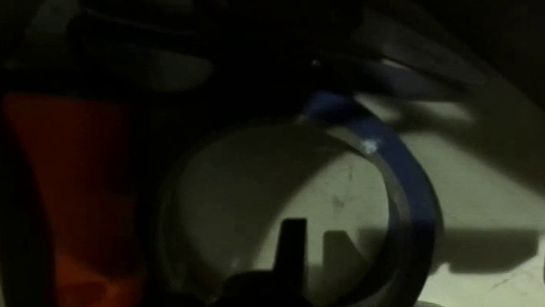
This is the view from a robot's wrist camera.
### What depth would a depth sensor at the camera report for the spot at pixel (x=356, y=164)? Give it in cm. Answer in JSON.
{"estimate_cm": 18.7}

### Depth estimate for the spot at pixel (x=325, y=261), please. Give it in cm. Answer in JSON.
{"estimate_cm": 19.5}

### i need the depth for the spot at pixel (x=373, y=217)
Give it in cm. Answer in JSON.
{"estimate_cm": 19.2}

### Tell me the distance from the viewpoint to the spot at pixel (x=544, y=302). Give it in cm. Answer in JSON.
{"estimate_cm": 19.8}

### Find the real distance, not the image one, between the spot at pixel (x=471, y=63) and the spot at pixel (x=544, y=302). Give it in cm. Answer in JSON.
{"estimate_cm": 9.4}

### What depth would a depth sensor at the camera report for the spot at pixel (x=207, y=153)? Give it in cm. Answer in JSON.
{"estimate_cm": 18.7}

